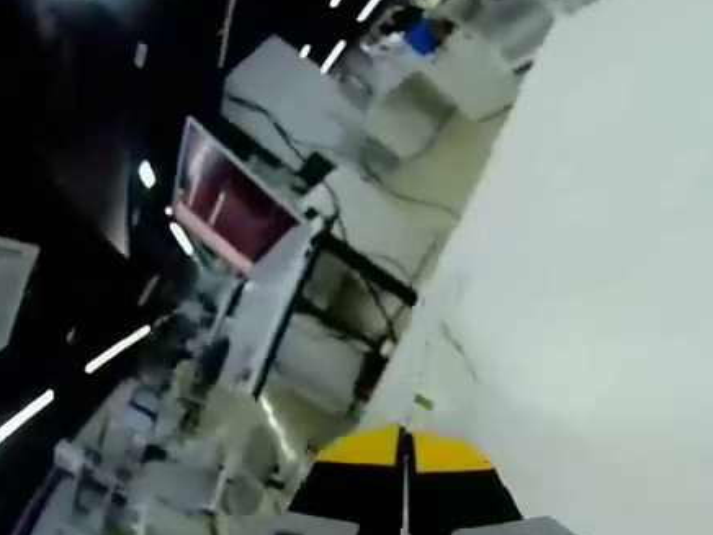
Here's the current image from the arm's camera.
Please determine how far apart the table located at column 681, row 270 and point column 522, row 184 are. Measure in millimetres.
236 millimetres
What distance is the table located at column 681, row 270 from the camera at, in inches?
6 inches
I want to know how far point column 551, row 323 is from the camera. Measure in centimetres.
23 centimetres
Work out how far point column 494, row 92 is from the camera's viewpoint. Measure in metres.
2.12 metres
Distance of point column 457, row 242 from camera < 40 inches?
yes
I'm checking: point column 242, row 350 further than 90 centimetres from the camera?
no
